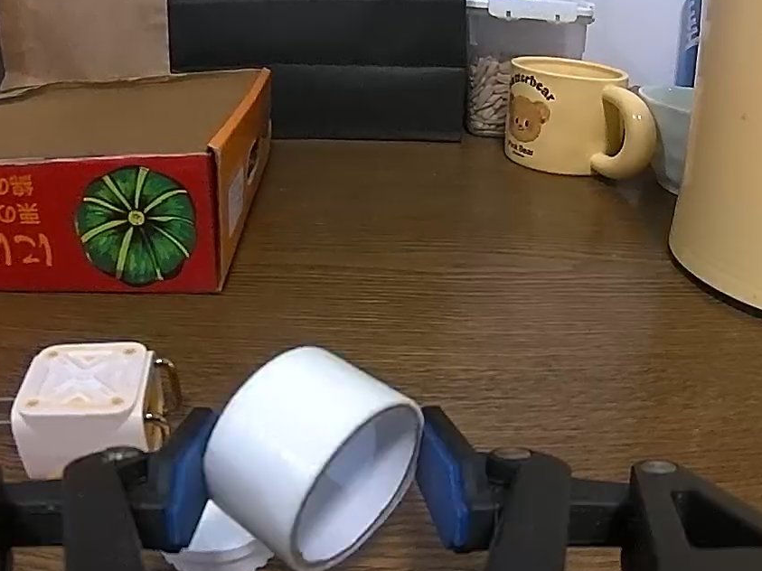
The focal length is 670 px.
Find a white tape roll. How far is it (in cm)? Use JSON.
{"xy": [316, 467], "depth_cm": 11.2}
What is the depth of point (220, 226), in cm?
31.0
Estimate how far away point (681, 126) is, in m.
0.408
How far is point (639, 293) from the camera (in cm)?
31.2
